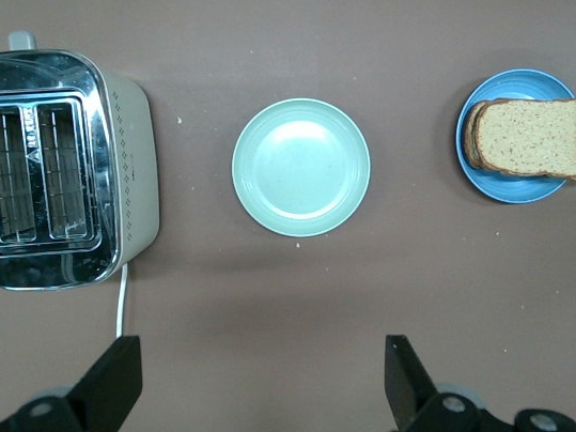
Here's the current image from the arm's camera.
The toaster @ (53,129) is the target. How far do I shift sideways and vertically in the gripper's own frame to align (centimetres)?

left 24.8 cm, then up 10.0 cm

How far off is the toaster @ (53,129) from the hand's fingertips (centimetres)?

39.6 cm

